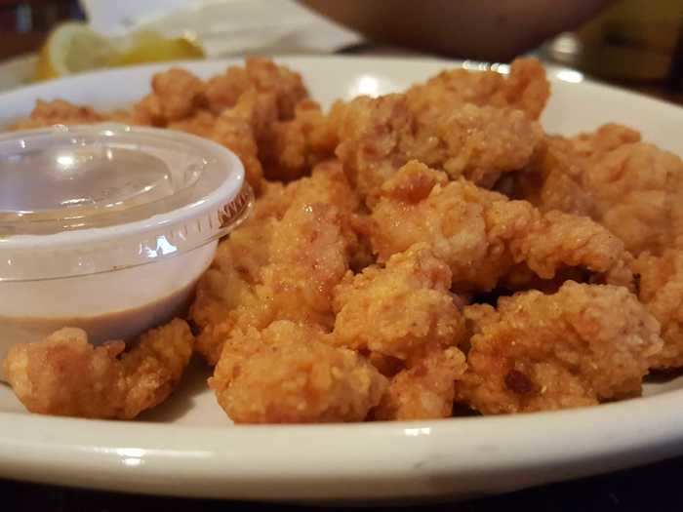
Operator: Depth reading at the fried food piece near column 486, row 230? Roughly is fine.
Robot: about 24 centimeters
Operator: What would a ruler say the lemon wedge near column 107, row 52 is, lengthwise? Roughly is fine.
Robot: about 6 centimeters
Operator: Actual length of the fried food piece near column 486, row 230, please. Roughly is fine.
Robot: about 6 centimeters
